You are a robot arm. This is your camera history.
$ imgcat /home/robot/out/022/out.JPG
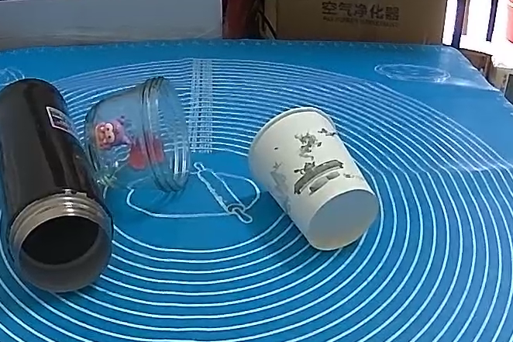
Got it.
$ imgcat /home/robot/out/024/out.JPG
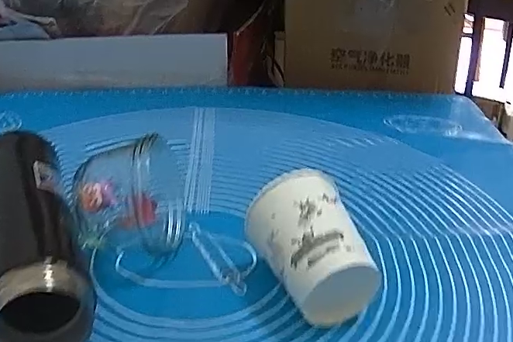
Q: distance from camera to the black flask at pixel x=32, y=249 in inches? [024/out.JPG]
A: 12.2 inches
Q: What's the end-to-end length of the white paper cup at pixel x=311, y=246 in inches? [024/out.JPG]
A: 3.8 inches
